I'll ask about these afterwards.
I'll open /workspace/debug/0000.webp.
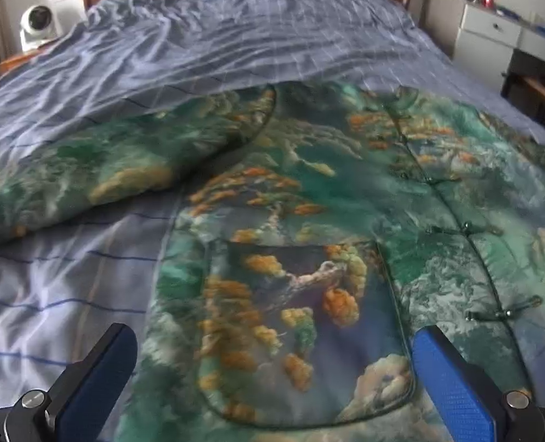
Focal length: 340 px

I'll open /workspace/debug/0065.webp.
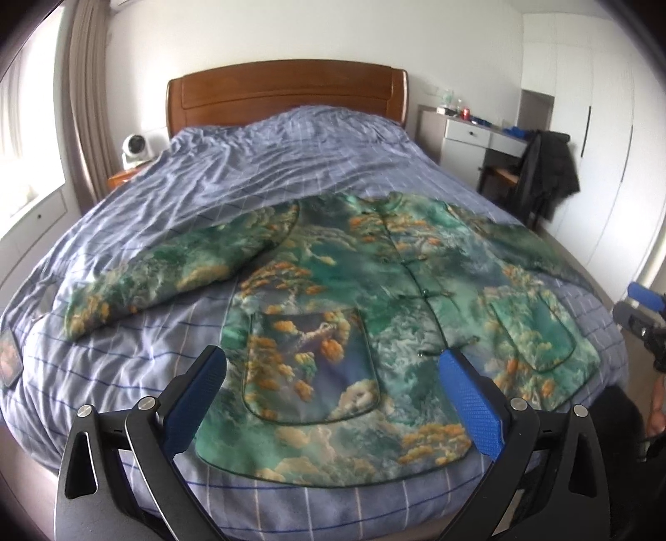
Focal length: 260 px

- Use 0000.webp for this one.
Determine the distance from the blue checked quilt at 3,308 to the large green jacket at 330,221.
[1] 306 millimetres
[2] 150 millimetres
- 1
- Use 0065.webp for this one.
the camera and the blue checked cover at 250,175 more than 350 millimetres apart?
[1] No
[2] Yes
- 2
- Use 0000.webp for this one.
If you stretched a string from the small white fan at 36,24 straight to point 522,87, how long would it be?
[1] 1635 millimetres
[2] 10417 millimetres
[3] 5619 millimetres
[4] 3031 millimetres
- 4
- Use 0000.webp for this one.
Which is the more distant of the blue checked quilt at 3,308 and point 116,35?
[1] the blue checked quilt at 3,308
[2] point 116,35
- 2
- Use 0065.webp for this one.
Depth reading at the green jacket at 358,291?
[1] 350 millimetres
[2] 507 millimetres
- 1
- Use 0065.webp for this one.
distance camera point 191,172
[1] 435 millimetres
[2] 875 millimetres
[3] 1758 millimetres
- 2
